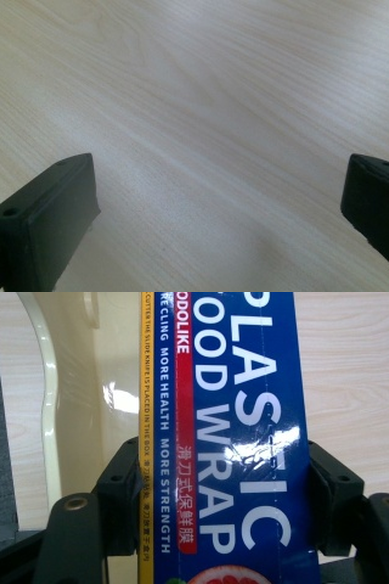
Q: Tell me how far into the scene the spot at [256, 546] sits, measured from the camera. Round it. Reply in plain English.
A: In this image, the depth of the spot at [256, 546] is roughly 8 centimetres.
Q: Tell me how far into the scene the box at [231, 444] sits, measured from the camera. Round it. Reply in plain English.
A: In this image, the depth of the box at [231, 444] is roughly 9 centimetres.
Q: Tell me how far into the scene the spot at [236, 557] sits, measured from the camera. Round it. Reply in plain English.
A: In this image, the depth of the spot at [236, 557] is roughly 8 centimetres.
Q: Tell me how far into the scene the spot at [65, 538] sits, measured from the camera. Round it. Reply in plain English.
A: In this image, the depth of the spot at [65, 538] is roughly 6 centimetres.
